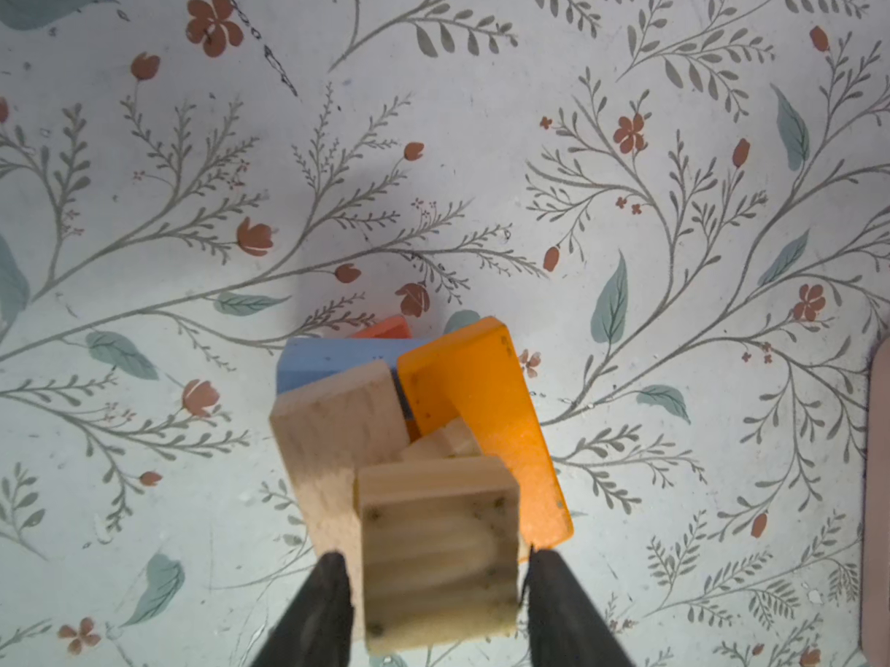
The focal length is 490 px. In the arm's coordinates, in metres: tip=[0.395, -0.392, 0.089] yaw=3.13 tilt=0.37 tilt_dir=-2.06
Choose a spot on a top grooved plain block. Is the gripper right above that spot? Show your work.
Top grooved plain block: at (438, 550)
Going straight down, the gripper lands at: (441, 583)
Error right in the picture ≈ -0.002 m
Error up in the picture ≈ 0.009 m
Picture right, in the arm's axes = (cos(yaw), sin(yaw)) = (cos(3.13), sin(3.13)) = (-1.000, 0.012)
Picture up, in the arm's axes = (-sin(yaw), cos(yaw)) = (-0.012, -1.000)
Move = error right × picture right + error up × picture up = -0.002 × (-1.000, 0.012) + 0.009 × (-0.012, -1.000) = (0.002, -0.009) m
Target = tip + move = (0.395, -0.392) + (0.002, -0.009) = (0.397, -0.401) m
Length of the move = √(0.002² + (-0.009)²) = 0.009 m
Lined up (within 0.02 m)? 0.009 < 0.02, so yes
